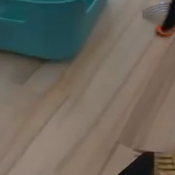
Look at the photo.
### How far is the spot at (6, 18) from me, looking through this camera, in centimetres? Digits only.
30.5

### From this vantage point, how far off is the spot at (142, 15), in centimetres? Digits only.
40.8

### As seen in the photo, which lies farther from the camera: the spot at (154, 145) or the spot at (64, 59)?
spot at (64, 59)

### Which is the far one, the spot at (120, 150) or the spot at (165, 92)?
spot at (165, 92)

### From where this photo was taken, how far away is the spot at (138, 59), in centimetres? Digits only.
34.8

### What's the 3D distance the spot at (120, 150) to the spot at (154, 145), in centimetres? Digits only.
3.4

